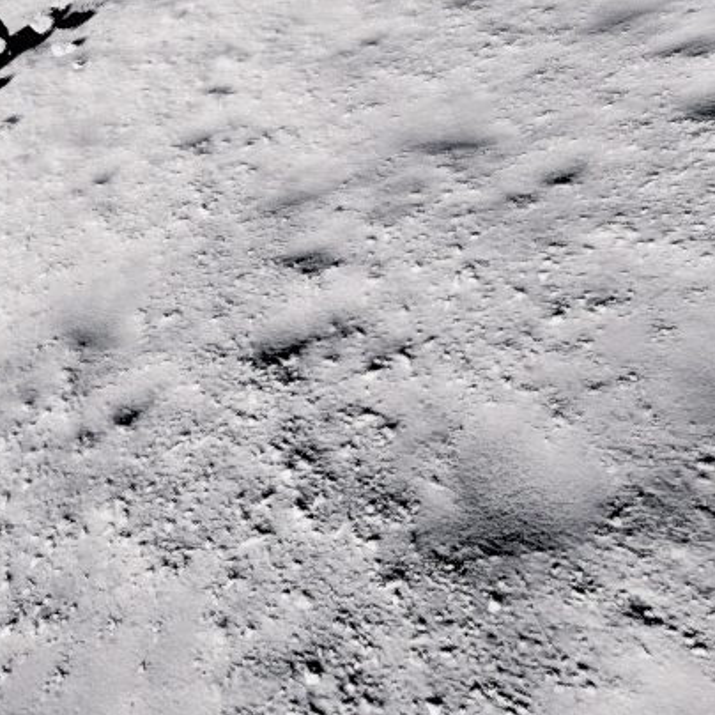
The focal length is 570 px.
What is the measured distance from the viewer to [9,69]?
34.5 feet

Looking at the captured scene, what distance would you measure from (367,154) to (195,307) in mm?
2511

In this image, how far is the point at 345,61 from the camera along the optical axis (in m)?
7.26

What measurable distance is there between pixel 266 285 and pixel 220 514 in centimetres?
213

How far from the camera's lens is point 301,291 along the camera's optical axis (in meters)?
4.91

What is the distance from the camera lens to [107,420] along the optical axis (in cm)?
475

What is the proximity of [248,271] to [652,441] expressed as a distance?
369 cm

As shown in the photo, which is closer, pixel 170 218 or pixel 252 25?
pixel 170 218

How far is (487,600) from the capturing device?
2.89 meters

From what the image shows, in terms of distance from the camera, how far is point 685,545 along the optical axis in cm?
272

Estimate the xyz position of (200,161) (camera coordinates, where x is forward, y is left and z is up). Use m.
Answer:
(6.93, 2.00, 2.52)

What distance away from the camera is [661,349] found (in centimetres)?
340

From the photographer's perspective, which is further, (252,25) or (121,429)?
(252,25)

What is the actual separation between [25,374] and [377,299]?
366 cm

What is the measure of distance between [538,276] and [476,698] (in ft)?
8.63

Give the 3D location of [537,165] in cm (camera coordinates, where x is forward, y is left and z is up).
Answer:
(489, -159, 173)

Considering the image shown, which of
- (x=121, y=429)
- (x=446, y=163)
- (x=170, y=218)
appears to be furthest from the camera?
(x=170, y=218)

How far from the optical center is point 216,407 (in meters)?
4.40

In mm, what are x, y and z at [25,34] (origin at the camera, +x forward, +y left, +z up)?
(11790, 7449, 7265)

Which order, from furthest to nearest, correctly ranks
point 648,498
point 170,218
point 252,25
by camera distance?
point 252,25
point 170,218
point 648,498

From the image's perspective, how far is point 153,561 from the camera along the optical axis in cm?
377

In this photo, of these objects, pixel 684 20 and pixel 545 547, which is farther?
pixel 684 20

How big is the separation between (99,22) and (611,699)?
1324cm
